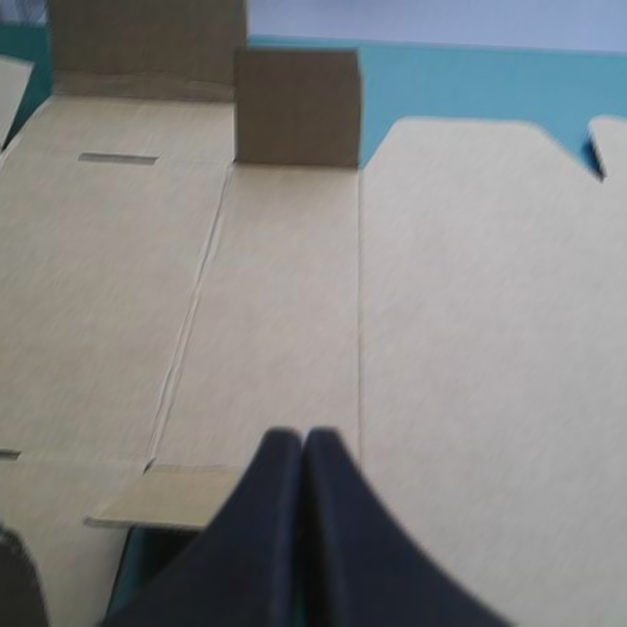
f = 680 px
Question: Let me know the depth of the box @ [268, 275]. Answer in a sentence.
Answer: Looking through the camera, the box @ [268, 275] is about 42.8 cm away.

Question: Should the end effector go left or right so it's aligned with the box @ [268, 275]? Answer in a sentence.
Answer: Horizontally, the box @ [268, 275] is offset from the gripper to the left.

